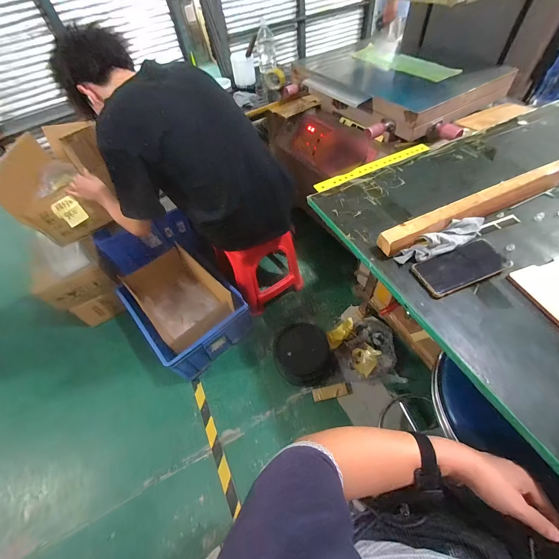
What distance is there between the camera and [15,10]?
0.956 meters

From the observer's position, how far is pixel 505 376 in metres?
0.376

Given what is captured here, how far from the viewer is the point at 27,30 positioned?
99.2 centimetres

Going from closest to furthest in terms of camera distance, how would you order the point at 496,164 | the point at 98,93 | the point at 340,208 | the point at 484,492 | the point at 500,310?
the point at 484,492 → the point at 500,310 → the point at 340,208 → the point at 496,164 → the point at 98,93

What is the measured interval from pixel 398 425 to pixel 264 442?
1.631 feet

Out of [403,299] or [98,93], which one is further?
[98,93]

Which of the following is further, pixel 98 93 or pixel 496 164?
pixel 98 93

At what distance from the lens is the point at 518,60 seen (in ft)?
3.052

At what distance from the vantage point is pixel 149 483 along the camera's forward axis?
3.153 ft

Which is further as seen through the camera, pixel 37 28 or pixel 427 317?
pixel 37 28

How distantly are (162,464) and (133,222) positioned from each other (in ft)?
2.953

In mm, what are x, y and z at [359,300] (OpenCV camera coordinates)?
(401, 104, 1305)

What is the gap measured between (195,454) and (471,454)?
37.74 inches

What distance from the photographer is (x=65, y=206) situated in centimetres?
99.6

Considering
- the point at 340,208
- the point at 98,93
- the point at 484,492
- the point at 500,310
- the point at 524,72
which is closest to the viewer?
the point at 484,492

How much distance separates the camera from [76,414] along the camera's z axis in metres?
1.160

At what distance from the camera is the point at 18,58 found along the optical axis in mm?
1023

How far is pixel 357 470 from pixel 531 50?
4.579 feet

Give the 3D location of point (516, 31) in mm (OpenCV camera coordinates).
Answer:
(819, -857, 901)

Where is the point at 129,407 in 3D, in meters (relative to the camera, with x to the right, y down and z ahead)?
(-0.667, 0.571, 1.163)

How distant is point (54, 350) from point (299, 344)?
135.3cm

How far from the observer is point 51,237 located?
106.6 centimetres

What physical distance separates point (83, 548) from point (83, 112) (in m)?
1.445
